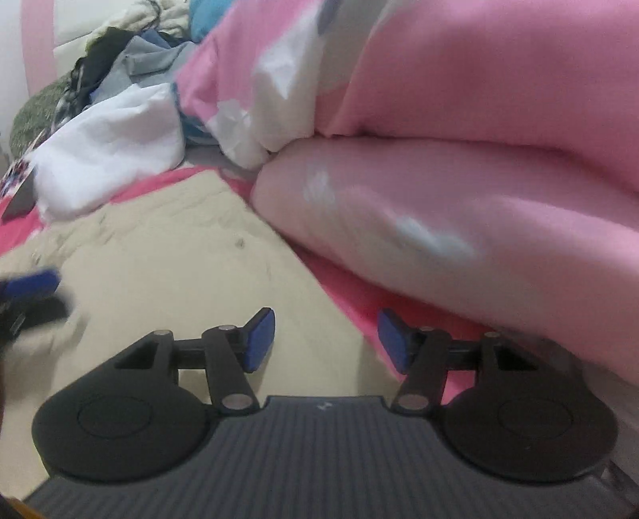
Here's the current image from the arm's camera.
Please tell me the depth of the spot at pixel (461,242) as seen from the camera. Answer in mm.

144mm

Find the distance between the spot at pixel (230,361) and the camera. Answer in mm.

75mm

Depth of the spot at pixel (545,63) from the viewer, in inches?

3in

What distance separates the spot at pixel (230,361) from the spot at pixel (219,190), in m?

0.28m

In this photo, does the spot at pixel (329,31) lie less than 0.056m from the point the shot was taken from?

nope

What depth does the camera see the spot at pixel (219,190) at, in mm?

318mm

